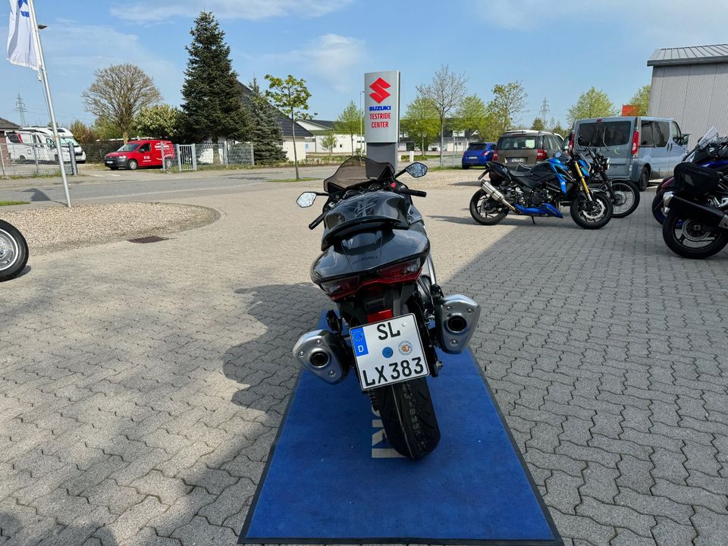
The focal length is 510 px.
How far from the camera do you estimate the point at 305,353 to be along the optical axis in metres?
2.47

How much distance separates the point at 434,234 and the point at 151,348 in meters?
6.02

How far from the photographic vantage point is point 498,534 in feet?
7.02

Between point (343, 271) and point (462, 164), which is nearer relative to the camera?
point (343, 271)

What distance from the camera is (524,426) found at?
9.60 ft

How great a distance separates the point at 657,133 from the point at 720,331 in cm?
1208

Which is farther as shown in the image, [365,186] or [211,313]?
[211,313]

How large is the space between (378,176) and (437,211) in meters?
8.53

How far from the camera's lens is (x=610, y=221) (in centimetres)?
1009

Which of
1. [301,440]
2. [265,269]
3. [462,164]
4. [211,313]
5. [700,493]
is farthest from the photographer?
[462,164]

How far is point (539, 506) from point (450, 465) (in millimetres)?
468

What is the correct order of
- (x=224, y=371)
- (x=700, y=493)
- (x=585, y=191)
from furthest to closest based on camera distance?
(x=585, y=191) → (x=224, y=371) → (x=700, y=493)

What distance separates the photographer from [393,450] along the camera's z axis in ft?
8.96

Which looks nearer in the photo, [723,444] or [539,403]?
[723,444]

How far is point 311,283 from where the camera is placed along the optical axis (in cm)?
598

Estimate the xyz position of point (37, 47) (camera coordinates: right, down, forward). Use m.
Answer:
(-6.99, -4.83, 10.82)

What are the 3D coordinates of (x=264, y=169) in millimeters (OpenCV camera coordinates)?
(-6781, -7039, 34375)

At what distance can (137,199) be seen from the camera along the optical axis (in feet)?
50.6

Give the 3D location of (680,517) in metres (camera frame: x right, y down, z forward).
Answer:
(1.37, 1.05, 2.18)

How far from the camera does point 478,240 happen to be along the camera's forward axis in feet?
28.2

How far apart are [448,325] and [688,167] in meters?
5.61

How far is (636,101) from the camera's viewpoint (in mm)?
59969

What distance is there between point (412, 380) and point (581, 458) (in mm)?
1034
